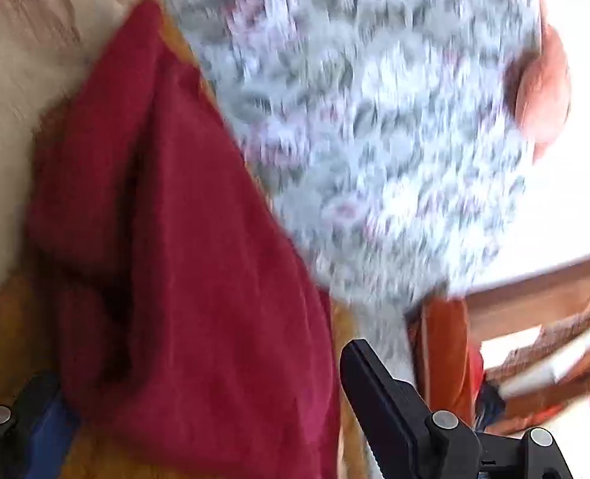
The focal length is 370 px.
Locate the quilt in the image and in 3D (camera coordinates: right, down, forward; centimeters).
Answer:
[347, 69], at (6.9, -20.1, 41.1)

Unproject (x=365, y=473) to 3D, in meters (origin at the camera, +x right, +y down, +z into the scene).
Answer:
(0.126, 0.352, 0.484)

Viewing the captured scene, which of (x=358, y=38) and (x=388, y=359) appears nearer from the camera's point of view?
(x=358, y=38)

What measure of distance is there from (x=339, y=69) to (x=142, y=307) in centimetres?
39.2

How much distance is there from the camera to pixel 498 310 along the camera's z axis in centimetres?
144.7

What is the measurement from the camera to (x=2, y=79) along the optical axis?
0.295ft

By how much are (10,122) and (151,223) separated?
6.2 centimetres

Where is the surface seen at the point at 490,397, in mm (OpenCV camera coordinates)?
(866, 643, 1329)

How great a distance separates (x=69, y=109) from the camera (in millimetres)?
130

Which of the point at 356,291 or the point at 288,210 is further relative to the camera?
the point at 356,291

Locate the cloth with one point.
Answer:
(178,250)

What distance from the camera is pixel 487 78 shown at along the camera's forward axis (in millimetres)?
499

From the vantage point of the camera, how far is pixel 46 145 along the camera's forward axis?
4.44 inches

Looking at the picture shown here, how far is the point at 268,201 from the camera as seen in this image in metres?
0.497

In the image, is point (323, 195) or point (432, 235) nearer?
point (323, 195)

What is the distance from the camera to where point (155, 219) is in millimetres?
113

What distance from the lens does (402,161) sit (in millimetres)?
557

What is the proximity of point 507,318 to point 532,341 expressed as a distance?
89.7 cm

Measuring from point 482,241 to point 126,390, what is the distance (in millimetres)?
844
